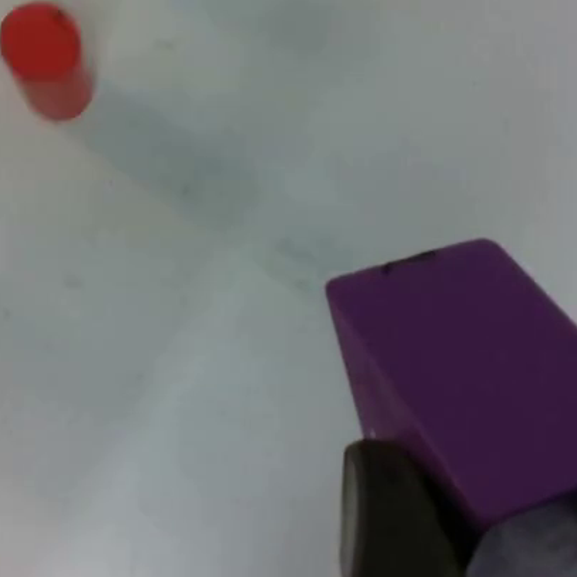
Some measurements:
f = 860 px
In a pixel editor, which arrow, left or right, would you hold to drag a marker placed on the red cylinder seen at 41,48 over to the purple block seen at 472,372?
Right
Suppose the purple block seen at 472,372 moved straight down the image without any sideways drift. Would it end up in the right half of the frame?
Yes
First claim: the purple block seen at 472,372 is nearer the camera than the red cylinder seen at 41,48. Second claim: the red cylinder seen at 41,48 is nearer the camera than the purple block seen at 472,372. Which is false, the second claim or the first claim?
The second claim
